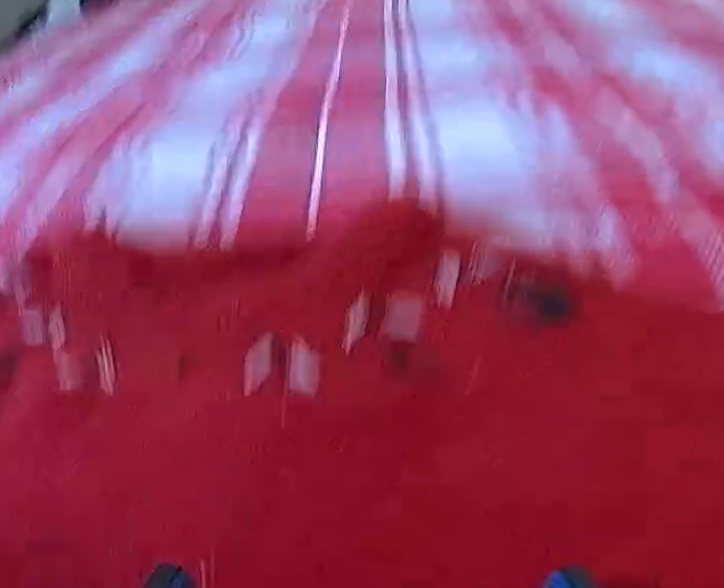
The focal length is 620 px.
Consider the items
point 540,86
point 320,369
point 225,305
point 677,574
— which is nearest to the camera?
point 677,574

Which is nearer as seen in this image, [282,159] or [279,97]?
[282,159]

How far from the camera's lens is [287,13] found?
55.9 cm

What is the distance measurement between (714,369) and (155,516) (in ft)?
0.508

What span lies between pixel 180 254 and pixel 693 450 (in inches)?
7.38

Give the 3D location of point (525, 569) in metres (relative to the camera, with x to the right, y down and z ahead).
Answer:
(0.034, 0.055, 0.114)

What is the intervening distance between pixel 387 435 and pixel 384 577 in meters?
0.040

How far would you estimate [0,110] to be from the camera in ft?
1.752

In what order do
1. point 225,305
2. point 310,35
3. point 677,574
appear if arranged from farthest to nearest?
1. point 310,35
2. point 225,305
3. point 677,574

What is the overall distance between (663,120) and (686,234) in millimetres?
115

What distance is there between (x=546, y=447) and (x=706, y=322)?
0.076 m

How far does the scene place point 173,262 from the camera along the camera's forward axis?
227 millimetres

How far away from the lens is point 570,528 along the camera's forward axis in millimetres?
121

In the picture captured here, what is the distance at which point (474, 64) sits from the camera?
1.242ft

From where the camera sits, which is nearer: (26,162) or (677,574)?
(677,574)

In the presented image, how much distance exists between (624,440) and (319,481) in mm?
76

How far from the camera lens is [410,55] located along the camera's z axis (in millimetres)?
403

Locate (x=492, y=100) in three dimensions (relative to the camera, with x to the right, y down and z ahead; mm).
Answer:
(70, -109, 326)

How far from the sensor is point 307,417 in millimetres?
155

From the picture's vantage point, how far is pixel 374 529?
0.412 feet

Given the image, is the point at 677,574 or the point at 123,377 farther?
the point at 123,377

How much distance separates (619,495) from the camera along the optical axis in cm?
12.6

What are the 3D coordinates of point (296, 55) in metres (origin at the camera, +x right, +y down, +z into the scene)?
(-0.047, -0.179, 0.433)
